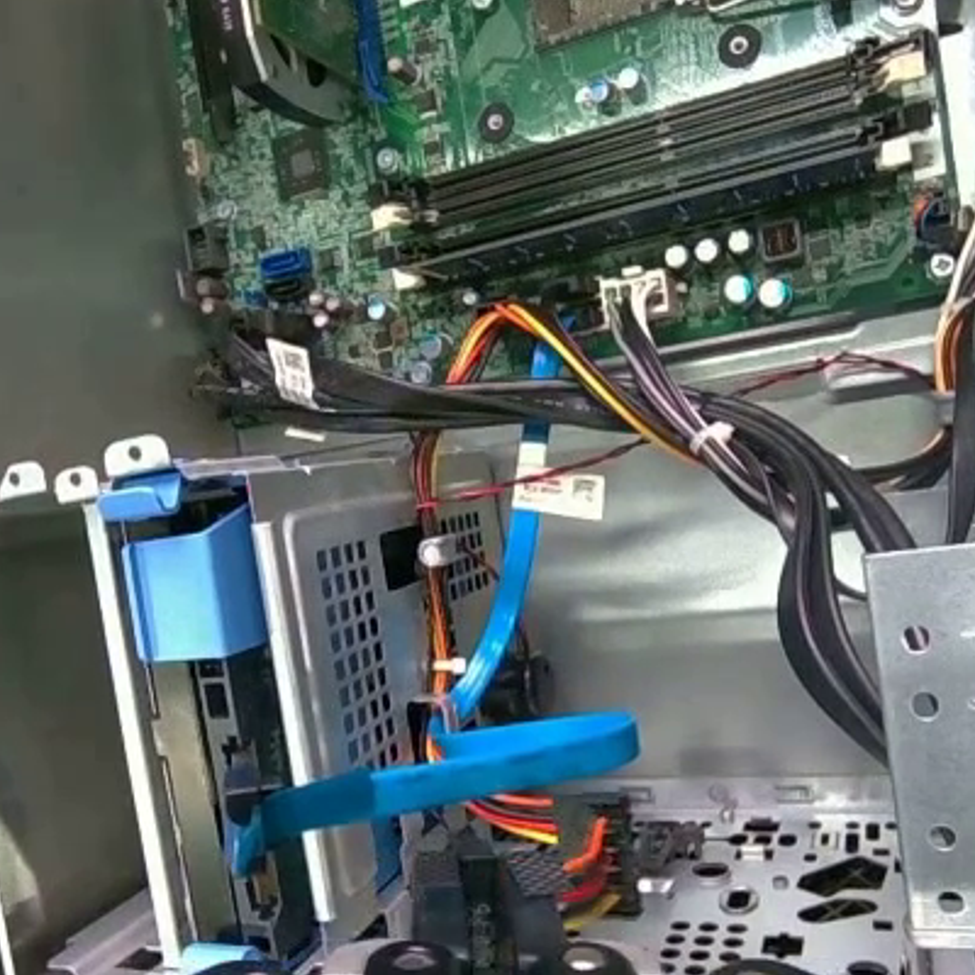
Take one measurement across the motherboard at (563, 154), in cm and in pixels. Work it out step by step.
Real size ≈ 24.7 cm
Opposite edges: (186, 154), (949, 154)
Size in the image = 949 - 186 = 763 px
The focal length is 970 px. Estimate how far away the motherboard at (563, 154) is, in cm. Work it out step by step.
Depth = focal length × real size / size in the image = 970 × 24.7 / 763 = 31.4 cm
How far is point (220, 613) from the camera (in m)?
0.200
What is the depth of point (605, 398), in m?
0.247
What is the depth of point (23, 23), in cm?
28.3
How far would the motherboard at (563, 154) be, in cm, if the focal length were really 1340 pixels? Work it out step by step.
Depth = focal length × real size / size in the image = 1340 × 24.7 / 763 = 43.4 cm
